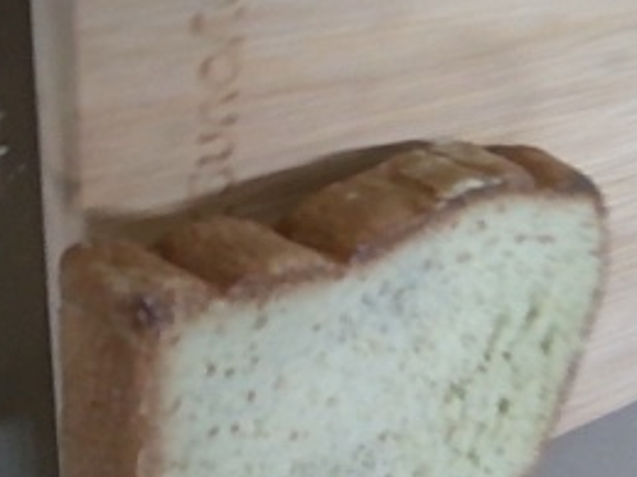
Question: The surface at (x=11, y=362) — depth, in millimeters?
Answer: Roughly 178 mm from the viewpoint.

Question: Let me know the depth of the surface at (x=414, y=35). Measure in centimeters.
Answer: I'd say 18.1 cm.

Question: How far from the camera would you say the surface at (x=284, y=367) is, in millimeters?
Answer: I'd say 158 mm.

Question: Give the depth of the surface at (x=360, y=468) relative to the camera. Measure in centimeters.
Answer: Around 18.7 cm.

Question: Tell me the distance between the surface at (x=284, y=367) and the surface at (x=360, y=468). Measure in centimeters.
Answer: I get 4.0 cm.

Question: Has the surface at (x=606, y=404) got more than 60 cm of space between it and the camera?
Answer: nope

